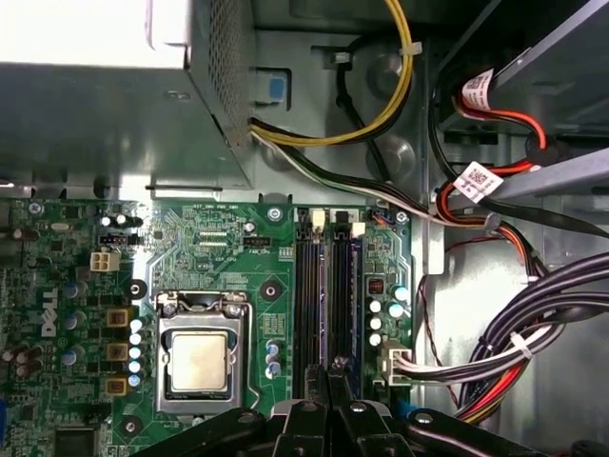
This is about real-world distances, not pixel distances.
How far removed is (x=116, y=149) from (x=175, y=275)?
3.67 inches

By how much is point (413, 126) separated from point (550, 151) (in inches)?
3.88

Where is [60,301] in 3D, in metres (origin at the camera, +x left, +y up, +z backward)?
(0.135, -0.038, -0.208)

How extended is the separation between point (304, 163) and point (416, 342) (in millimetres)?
124

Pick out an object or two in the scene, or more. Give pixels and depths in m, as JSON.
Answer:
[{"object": "green motherboard", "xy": [220, 239], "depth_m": 0.214}]

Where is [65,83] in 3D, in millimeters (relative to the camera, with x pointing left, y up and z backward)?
(52, 33, -81)

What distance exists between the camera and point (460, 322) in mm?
234

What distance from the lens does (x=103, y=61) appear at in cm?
7.3

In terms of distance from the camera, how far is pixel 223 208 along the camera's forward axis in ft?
0.704

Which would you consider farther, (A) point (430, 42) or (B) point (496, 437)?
(A) point (430, 42)

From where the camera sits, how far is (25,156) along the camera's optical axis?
15.0 cm

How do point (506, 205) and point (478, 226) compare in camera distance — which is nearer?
point (506, 205)

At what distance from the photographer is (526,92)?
17.0cm

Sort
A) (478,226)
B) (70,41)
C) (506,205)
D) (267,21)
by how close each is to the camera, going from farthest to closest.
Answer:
(267,21) → (478,226) → (506,205) → (70,41)

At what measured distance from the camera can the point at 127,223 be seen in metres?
0.208

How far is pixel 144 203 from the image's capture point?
0.212 m

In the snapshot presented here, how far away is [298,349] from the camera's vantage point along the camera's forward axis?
20.7 centimetres

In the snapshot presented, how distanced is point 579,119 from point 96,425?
31.3 centimetres
